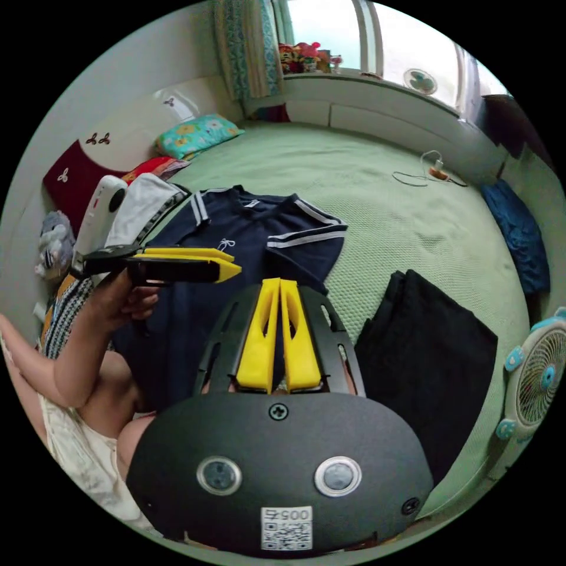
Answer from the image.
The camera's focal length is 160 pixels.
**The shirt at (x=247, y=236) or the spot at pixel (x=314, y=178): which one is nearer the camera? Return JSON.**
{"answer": "shirt at (x=247, y=236)"}

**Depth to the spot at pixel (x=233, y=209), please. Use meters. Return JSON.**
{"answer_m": 0.370}

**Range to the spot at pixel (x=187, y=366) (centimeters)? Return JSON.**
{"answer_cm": 21.8}

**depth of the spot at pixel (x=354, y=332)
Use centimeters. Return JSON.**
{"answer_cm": 21.9}

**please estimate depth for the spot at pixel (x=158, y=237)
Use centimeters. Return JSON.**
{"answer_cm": 35.1}

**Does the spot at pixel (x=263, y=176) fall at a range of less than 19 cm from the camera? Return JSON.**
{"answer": false}

